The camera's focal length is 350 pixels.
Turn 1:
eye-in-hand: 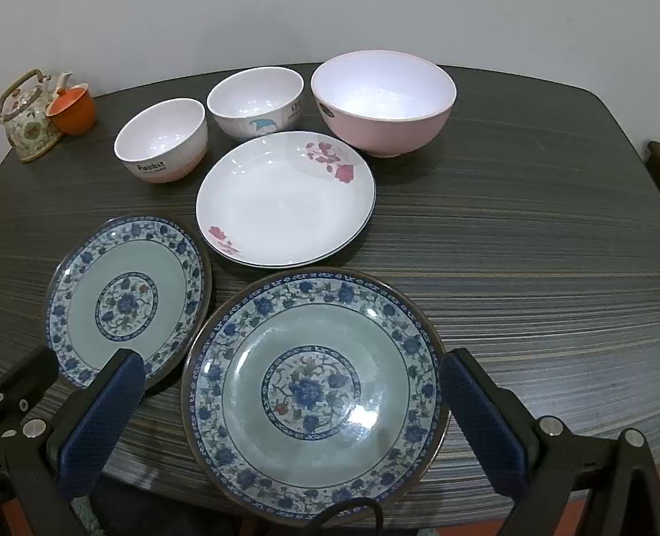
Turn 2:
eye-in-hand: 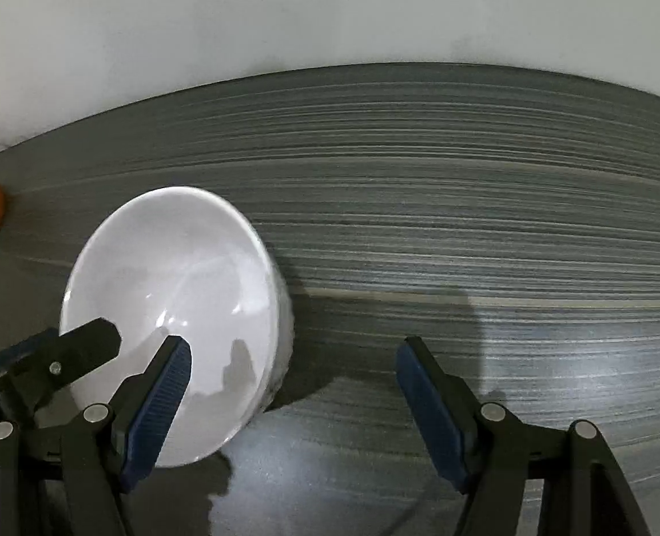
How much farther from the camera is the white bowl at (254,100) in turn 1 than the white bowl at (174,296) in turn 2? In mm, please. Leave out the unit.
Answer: 227
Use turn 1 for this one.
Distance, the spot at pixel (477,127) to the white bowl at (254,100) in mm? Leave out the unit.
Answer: 287
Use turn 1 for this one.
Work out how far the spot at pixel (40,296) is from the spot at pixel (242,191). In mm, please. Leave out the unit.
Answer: 269
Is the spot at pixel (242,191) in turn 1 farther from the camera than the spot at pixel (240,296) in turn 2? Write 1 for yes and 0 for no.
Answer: 1
